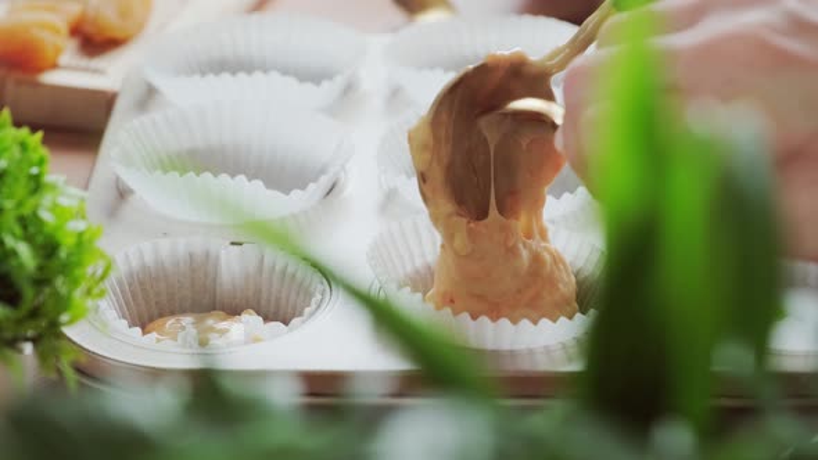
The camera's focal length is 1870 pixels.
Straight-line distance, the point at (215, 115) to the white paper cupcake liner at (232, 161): 0.018 m.
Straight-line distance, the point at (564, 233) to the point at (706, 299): 0.246 m.
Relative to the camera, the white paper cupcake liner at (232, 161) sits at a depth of 0.597 m.
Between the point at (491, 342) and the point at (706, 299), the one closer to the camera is the point at (706, 299).
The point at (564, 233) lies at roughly 0.514 m from the camera.
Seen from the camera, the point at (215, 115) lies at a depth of 0.587 m.
